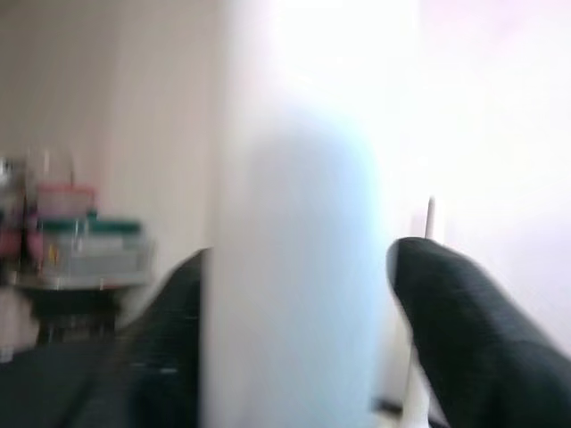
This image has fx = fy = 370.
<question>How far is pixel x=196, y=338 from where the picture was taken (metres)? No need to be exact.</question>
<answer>0.06</answer>
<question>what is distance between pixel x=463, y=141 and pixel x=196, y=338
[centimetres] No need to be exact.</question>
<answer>79</answer>
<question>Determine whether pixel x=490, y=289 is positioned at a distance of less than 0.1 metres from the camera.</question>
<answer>yep</answer>
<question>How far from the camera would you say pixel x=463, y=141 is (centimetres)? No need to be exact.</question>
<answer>73</answer>
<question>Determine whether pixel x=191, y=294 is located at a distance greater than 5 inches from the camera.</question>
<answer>nope</answer>
